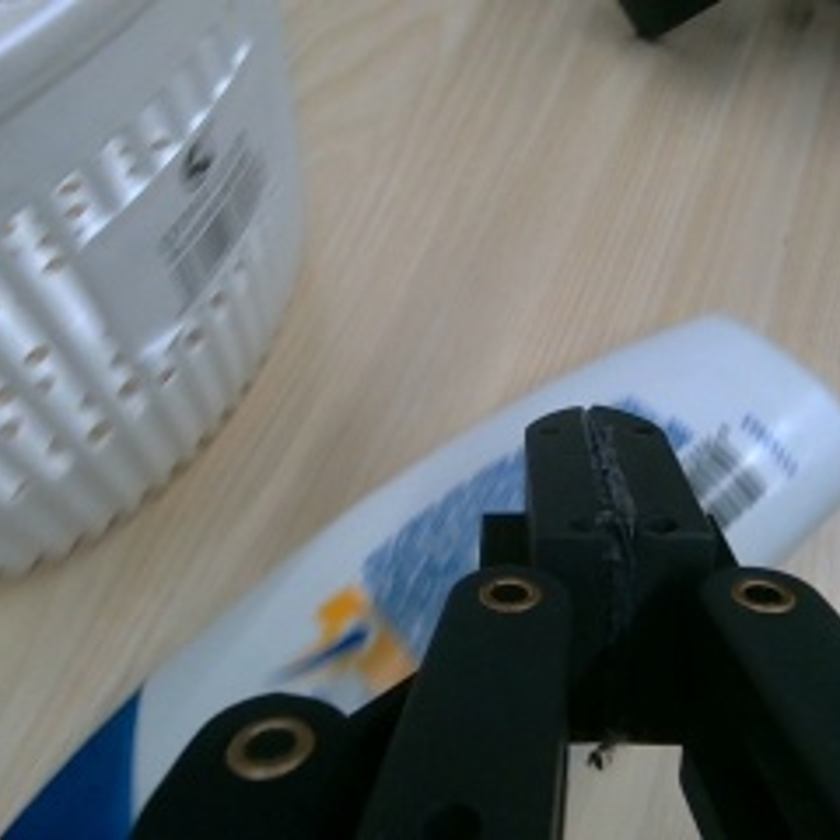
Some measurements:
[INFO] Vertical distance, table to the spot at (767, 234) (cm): 0.0
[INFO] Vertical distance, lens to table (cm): 15.7
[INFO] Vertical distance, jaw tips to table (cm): 5.7
